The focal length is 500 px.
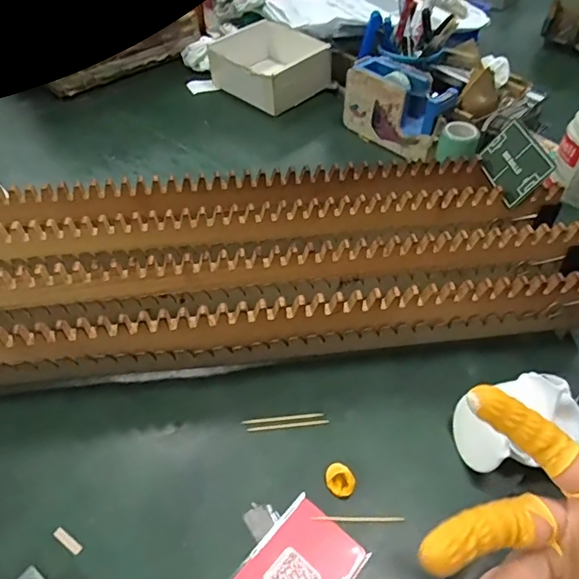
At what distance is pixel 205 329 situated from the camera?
36.2 centimetres

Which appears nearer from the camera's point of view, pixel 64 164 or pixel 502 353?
pixel 502 353

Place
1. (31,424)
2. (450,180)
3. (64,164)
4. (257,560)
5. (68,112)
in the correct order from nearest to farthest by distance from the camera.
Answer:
(257,560)
(31,424)
(450,180)
(64,164)
(68,112)

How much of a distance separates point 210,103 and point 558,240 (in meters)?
0.496

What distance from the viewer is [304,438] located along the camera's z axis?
372mm

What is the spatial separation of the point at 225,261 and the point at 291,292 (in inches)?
2.48

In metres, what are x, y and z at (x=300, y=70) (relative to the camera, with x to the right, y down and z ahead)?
(0.014, -0.293, 0.672)

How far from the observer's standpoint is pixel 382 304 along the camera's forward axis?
0.372 meters

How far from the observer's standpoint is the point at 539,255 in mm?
425

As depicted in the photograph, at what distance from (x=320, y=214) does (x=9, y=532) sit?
0.329m

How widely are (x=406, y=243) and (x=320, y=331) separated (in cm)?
10.4

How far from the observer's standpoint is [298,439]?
14.61 inches

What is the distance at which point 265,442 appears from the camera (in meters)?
0.370

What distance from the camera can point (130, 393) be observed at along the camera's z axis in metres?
0.404

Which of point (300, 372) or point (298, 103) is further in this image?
point (298, 103)

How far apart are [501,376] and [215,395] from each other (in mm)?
232

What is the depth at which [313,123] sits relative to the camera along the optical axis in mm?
682

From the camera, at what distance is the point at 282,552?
0.321 meters

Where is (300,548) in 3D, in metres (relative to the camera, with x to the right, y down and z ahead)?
(0.007, 0.166, 0.322)

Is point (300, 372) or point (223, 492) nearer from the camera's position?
point (223, 492)

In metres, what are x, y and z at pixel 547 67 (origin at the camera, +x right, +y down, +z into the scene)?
(0.459, -0.395, 0.895)

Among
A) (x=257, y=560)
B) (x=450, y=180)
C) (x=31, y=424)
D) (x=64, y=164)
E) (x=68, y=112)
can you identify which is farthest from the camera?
(x=68, y=112)

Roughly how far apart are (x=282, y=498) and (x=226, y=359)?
107 millimetres
